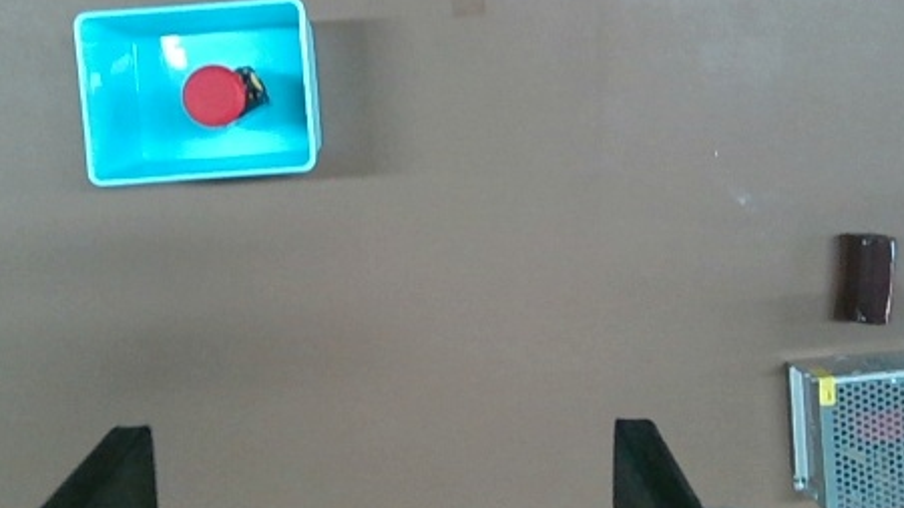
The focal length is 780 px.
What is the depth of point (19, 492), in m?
0.57
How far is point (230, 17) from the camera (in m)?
0.51
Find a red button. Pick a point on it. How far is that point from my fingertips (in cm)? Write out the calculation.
Where the fingertips would meet: at (389, 441), depth ≈ 16.4 cm
Red button: at (215, 99), depth ≈ 47.4 cm
Forward = object depth - fingertip depth = 47.4 - 16.4 = 31.0 cm
Right of the fingertips ≈ -12.5 cm
Down from the fingertips ≈ -9.1 cm
Distance = √(forward² + right² + down²) = √(31.0² + (-12.5)² + (-9.1)²) = 34.6 cm
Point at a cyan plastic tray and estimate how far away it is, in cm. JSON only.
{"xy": [135, 53], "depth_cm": 54.5}
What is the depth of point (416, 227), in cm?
55.5
